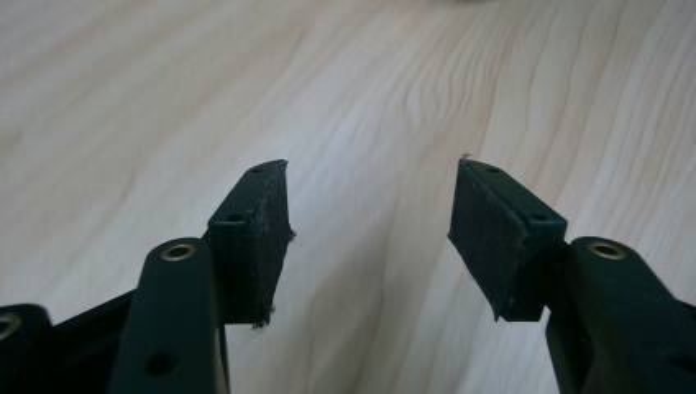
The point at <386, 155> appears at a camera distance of 15.4 cm.
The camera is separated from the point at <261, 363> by 11.7 cm.
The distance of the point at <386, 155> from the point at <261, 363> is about 9.3 cm.
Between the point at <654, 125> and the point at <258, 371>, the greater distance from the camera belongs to the point at <654, 125>.
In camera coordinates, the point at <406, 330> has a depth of 12.1 cm.
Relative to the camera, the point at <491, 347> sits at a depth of 11.8 cm.
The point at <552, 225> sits 7.3 cm from the camera.
